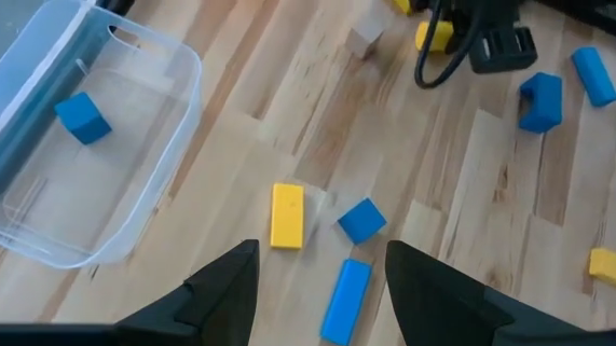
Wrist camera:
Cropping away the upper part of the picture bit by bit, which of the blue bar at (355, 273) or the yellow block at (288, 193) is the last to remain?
the blue bar
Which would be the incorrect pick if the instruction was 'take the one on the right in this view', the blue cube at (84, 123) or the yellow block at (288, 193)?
the blue cube
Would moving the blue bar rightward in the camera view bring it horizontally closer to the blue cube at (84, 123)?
no
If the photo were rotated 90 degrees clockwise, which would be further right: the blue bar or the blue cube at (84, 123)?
the blue cube
